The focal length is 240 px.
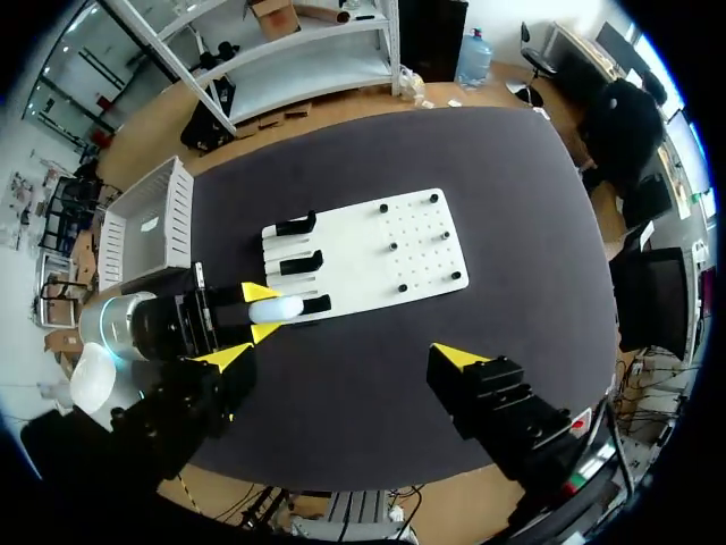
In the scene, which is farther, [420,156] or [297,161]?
[297,161]

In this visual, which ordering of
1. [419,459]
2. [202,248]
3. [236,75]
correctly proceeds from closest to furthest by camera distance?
[419,459] < [202,248] < [236,75]

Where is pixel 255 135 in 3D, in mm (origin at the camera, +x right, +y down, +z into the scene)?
(-626, -869, 1359)

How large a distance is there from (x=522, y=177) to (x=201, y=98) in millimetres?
1581

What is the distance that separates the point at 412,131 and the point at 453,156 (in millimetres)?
88

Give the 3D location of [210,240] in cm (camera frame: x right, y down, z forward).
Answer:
(-26.2, -4.7, 39.9)

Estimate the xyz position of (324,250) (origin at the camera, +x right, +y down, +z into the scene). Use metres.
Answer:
(-0.036, -0.022, 0.354)

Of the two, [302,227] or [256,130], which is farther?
[256,130]

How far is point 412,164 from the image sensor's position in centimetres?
36.8

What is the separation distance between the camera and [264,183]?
40.2 centimetres

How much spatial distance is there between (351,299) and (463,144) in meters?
0.337

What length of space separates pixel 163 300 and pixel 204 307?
4.9 centimetres

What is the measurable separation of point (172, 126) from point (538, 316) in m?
2.865

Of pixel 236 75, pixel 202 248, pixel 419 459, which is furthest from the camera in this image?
pixel 236 75

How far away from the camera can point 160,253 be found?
0.422 meters

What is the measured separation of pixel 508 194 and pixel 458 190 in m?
0.098

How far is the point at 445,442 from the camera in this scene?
0.924 ft

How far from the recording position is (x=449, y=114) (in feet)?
1.238

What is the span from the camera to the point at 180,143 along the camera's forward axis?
151.0 cm

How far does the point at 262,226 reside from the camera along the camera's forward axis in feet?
1.266

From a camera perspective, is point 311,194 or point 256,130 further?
point 256,130

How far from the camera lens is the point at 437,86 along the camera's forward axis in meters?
1.244

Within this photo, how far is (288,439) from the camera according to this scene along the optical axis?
0.315 m
